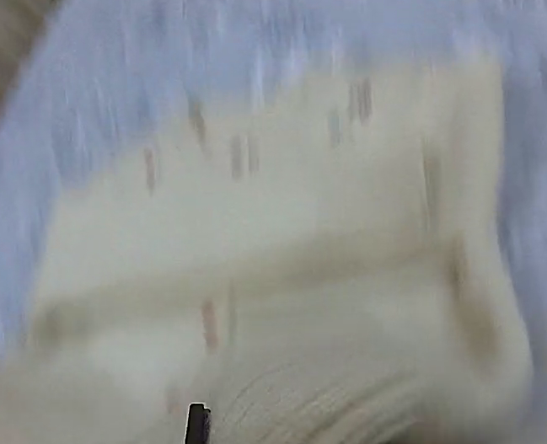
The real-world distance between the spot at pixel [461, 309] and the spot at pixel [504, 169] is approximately 12.7 cm.
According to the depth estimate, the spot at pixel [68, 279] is 53.7 cm from the camera.
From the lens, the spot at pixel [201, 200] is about 50.4 cm away.
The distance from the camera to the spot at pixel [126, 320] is 45.6 cm.
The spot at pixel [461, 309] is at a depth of 31.2 cm.
